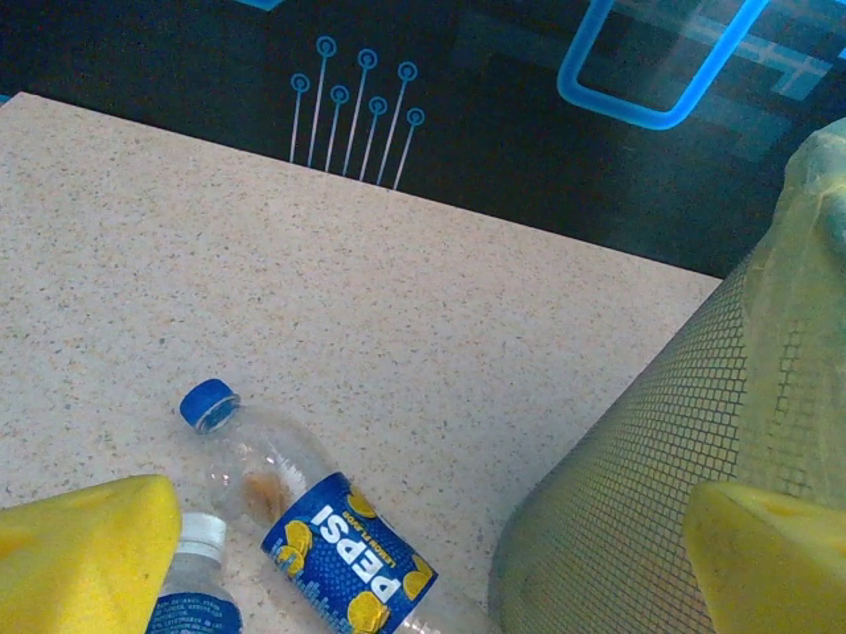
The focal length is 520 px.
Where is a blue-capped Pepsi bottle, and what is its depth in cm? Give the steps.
Position in the image: (278, 488)
Endpoints: (281, 573), (362, 494)
Size in the image = √((362 − 281)² + (573 − 494)²) = 113 px
Physical size ≈ 5.6 cm
Depth = focal length × physical size / size in the image = 520 × 5.6 / 113 = 25.8 cm
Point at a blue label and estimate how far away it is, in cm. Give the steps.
Position in the image: (357, 571)
Endpoints: (309, 600), (388, 526)
Size in the image = √((388 − 309)² + (600 − 526)²) = 108 px
Physical size ≈ 5.1 cm
Depth = focal length × physical size / size in the image = 520 × 5.1 / 108 = 24.6 cm
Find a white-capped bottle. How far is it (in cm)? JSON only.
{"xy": [192, 606], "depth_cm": 21.9}
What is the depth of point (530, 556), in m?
0.274
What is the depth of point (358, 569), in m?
0.249
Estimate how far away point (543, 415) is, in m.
0.413
